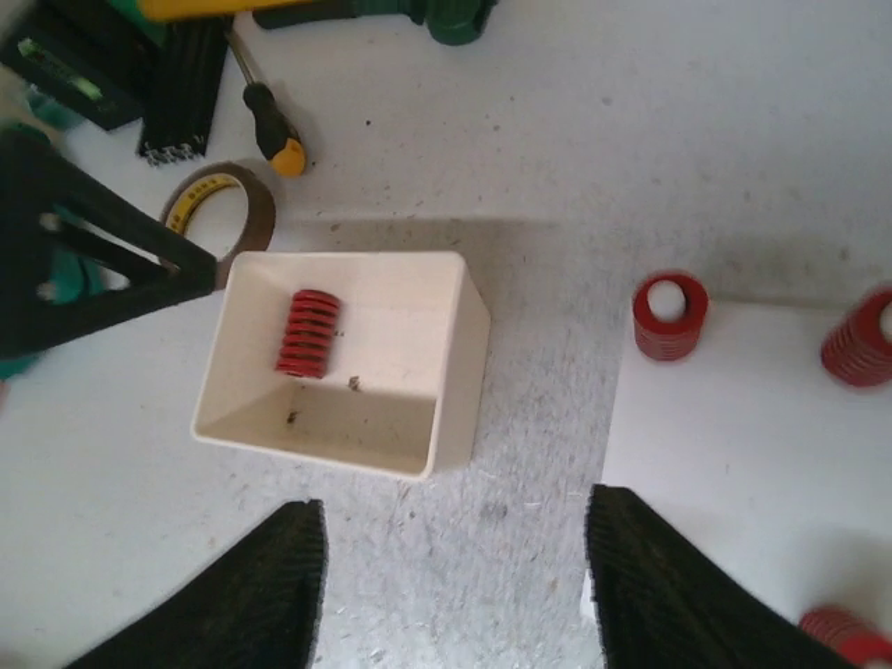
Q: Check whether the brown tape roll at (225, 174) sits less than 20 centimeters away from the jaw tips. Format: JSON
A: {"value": false}
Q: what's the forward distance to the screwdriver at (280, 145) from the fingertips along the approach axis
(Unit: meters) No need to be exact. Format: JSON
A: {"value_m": 0.33}
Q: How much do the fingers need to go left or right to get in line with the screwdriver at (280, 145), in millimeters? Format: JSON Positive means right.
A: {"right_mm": -123}
